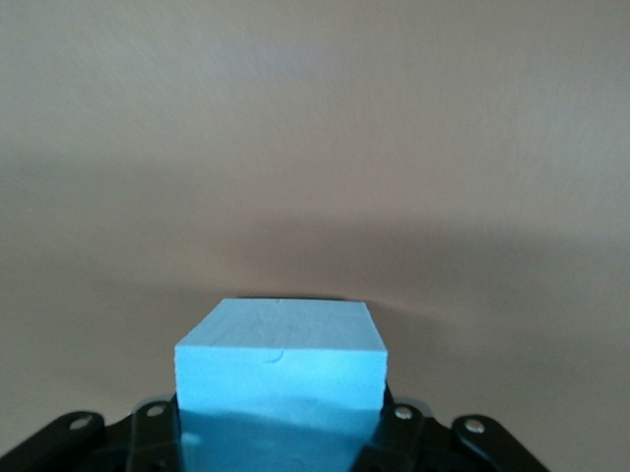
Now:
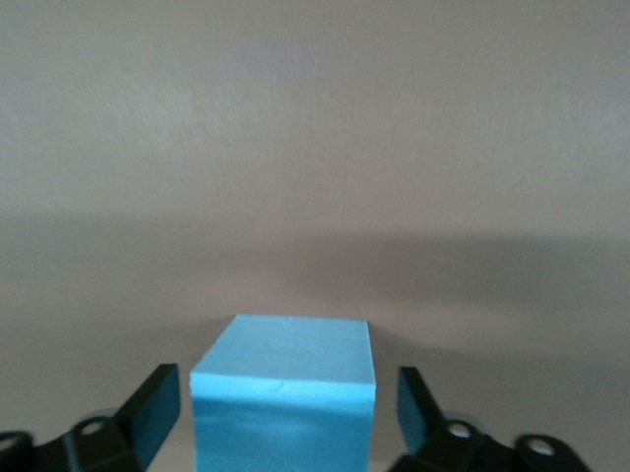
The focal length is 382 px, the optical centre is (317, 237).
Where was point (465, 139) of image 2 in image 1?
[531, 107]
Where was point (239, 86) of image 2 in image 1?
[305, 16]
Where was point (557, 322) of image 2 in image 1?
[587, 303]
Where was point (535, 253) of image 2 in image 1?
[580, 233]
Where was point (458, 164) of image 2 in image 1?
[520, 133]
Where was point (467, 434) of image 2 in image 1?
on the gripper
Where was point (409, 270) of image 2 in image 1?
[452, 236]
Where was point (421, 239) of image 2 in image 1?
[470, 205]
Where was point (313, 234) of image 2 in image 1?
[361, 187]
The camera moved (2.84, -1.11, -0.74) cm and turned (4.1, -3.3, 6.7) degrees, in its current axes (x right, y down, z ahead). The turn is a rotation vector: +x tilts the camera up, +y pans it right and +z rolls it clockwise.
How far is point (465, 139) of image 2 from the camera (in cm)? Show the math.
In image 1: (531, 107)
Lens distortion: small
With the camera's turn undone = (531, 107) rotated by (-4.1, 3.3, -6.7) degrees = (540, 108)
Shift in x = 540 − 465 = 75 px
Pixels from centre = 540 − 317 = 223 px
Depth = (focal length × move right − pixels from centre × move ahead) / shift = (382 × 2.84 − 223 × (-0.74)) / 75 = (1084.88 − (-165.02)) / 75 = 1249.9 / 75 = 16.7 cm
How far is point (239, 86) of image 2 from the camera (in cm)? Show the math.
In image 1: (305, 16)
Lens distortion: small
With the camera's turn undone = (305, 16) rotated by (-4.1, 3.3, -6.7) degrees = (304, 53)
Shift in x = 304 − 239 = 65 px
Pixels from centre = 304 − 317 = -13 px
Depth = (focal length × move right − pixels from centre × move ahead) / shift = (382 × 2.84 − (-13) × (-0.74)) / 65 = (1084.88 − 9.62) / 65 = 1075.26 / 65 = 16.5 cm
